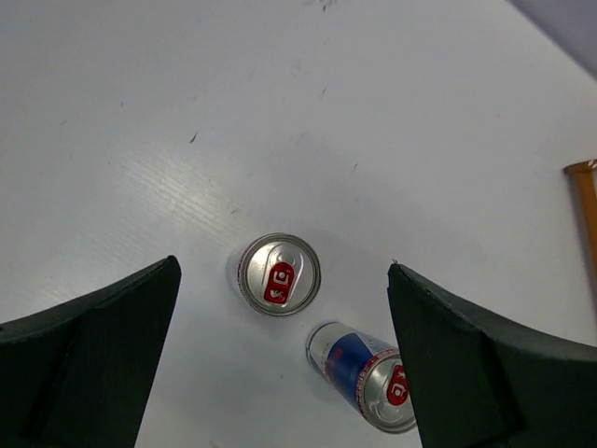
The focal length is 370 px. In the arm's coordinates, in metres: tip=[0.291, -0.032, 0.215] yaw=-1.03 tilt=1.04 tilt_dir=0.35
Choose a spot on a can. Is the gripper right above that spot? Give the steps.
Can: at (274, 273)
Where the gripper would land: (251, 270)
Offset right in the picture ~ 0.013 m
Offset up in the picture ~ -0.001 m
Picture right, in the arm's axes = (cos(yaw), sin(yaw)) = (cos(-1.03), sin(-1.03)) = (0.515, -0.857)
Picture up, in the arm's axes = (-sin(yaw), cos(yaw)) = (0.857, 0.515)
Move = offset right * picture right + offset up * picture up = 0.013 * (0.515, -0.857) + (-0.001) * (0.857, 0.515) = (0.006, -0.012) m
New position = tip + move = (0.291, -0.032) + (0.006, -0.012) = (0.297, -0.044) m
Distance to move = sqrt(0.006**2 + (-0.012)**2) = 0.013 m
Lined up (within 0.02 m)? 0.013 < 0.02, so yes
